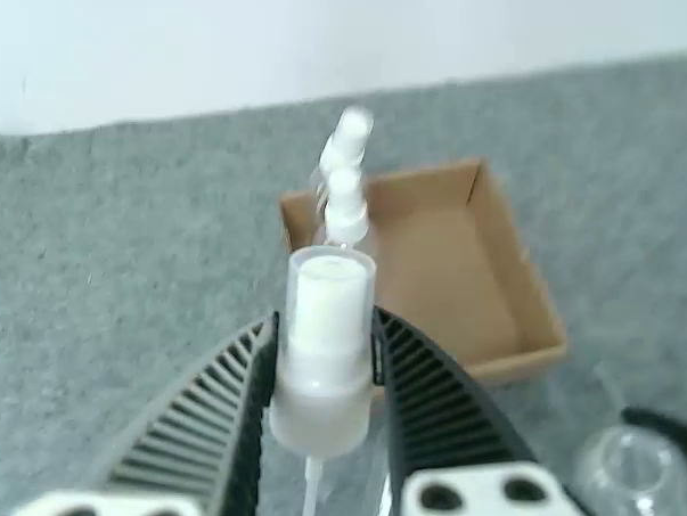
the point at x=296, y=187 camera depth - 455 millimeters
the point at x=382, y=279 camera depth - 399 millimeters
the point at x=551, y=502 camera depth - 72 millimeters
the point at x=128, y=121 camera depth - 490 millimeters
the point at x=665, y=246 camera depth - 418 millimeters
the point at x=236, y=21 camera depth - 429 millimeters
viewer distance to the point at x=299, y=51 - 461 millimeters
